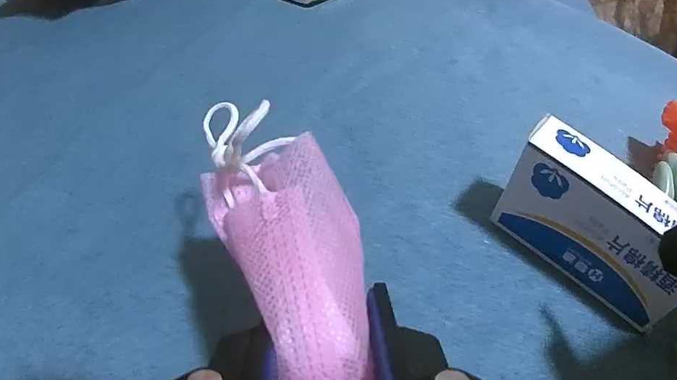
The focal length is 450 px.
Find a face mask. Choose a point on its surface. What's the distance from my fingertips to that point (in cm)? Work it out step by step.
Where the fingertips would meet: at (327, 306), depth ≈ 13.1 cm
Face mask: at (296, 267), depth ≈ 10.4 cm
Forward = object depth - fingertip depth = 10.4 - 13.1 = -2.7 cm
Right of the fingertips ≈ -0.7 cm
Down from the fingertips ≈ -1.7 cm
Distance = sqrt(forward^2 + right^2 + down^2) = sqrt((-2.7)^2 + (-0.7)^2 + (-1.7)^2) = 3.3 cm
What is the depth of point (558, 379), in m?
0.157
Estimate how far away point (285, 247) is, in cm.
10.7
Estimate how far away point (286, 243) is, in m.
0.107
